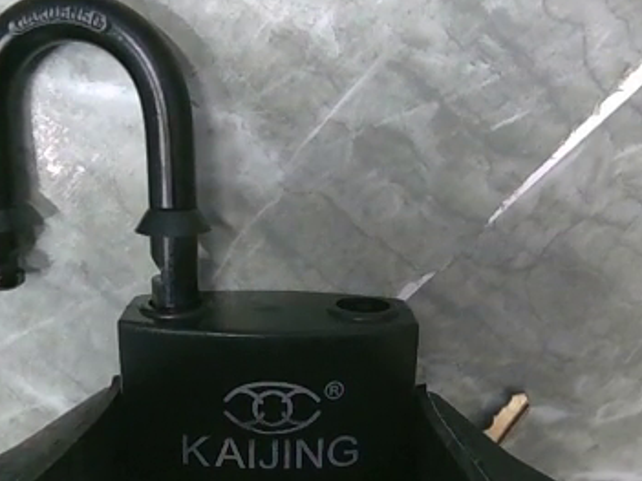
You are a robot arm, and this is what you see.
Operator: What's the distance from my viewpoint to the point at (597,313)? Reply in plain English.
Robot: The point at (597,313) is at a depth of 146 mm.
Operator: distance from camera to the black KAIJING padlock at (266,403)? Reply in plain English.
Robot: The scene depth at the black KAIJING padlock at (266,403) is 120 mm.
Operator: how far between the black KAIJING padlock at (266,403) and the point at (92,8)
Reply in plain English.
Robot: The vector from the black KAIJING padlock at (266,403) to the point at (92,8) has a length of 71 mm.
